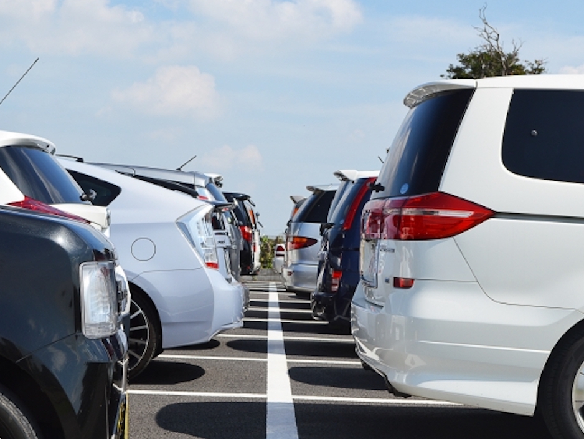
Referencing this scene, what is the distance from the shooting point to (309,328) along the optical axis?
11.9 meters

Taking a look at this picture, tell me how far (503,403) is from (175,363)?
4373 mm

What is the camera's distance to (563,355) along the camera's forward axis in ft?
14.9

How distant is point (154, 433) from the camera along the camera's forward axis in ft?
17.6

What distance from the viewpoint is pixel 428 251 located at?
461cm

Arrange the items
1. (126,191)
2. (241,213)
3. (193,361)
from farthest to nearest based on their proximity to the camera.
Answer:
(241,213) → (193,361) → (126,191)

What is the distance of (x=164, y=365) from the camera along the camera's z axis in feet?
27.0

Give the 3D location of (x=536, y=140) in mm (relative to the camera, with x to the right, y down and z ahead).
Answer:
(1226, -395, 4709)

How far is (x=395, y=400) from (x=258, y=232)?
13.8 m

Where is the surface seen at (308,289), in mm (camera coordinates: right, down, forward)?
(212, 894, 12099)

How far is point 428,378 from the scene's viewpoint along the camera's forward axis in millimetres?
4560

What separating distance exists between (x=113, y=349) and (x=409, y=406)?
347 centimetres

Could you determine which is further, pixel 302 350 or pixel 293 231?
pixel 293 231

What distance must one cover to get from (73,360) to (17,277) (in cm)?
34

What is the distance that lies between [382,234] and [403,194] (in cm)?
25

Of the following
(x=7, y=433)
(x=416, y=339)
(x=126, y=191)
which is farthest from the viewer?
(x=126, y=191)

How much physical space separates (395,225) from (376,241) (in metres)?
0.31

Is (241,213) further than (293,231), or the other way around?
(241,213)

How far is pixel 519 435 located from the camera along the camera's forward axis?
220 inches

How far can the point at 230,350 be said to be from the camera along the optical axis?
30.5ft

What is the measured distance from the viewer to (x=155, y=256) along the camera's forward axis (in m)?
6.87

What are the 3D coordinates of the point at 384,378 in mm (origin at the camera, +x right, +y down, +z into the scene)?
(473, 813, 4806)

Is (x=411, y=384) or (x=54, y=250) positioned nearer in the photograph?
(x=54, y=250)
